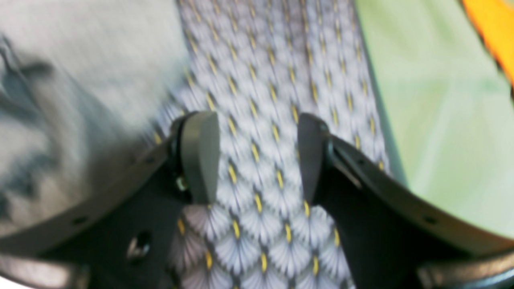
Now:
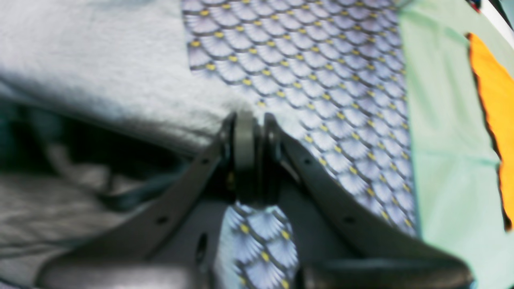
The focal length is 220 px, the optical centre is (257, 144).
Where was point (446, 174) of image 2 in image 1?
[433, 104]
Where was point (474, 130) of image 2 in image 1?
[467, 52]
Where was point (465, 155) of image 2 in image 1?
[459, 81]
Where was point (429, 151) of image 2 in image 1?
[402, 82]
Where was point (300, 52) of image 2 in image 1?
[217, 8]
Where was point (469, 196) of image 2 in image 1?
[474, 126]
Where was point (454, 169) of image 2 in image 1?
[445, 98]
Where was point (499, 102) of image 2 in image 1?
[501, 19]
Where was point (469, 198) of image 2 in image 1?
[475, 128]
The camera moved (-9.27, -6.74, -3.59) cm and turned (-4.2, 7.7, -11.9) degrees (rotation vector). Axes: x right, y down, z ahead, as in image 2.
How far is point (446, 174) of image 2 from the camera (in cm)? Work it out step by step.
In image 1: (433, 104)
Lens distortion: small
Without the rotation = (433, 104) rotated by (4.2, -7.7, 11.9) degrees = (396, 123)
Shift in y = 123 - 174 = -51 px
Pixels from centre = 123 - 144 = -21 px
Depth = (focal length · move down - pixels from centre · move ahead) / shift = (220 · (-6.74) - (-21) · (-3.59)) / (-51) = (-1482.8 - 75.39) / (-51) = -1558.19 / (-51) = 30.6 cm
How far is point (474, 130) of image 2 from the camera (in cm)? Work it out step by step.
In image 1: (467, 52)
Lens distortion: small
Without the rotation = (467, 52) rotated by (4.2, -7.7, 11.9) degrees = (435, 83)
Shift in y = 83 - 130 = -47 px
Pixels from centre = 83 - 144 = -61 px
Depth = (focal length · move down - pixels from centre · move ahead) / shift = (220 · (-6.74) - (-61) · (-3.59)) / (-47) = (-1482.8 - 218.99) / (-47) = -1701.79 / (-47) = 36.2 cm
